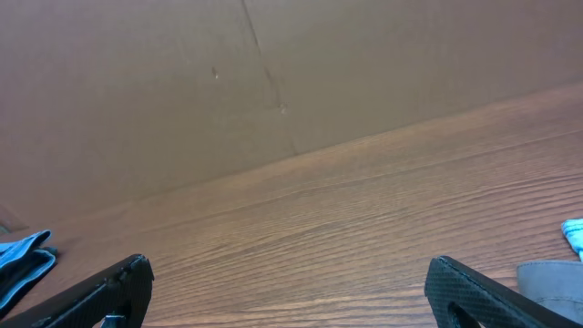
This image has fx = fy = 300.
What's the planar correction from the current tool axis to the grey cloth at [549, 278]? Right: 20.1 centimetres; down: 10.4 centimetres.
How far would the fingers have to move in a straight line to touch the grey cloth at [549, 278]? 24.8 centimetres.
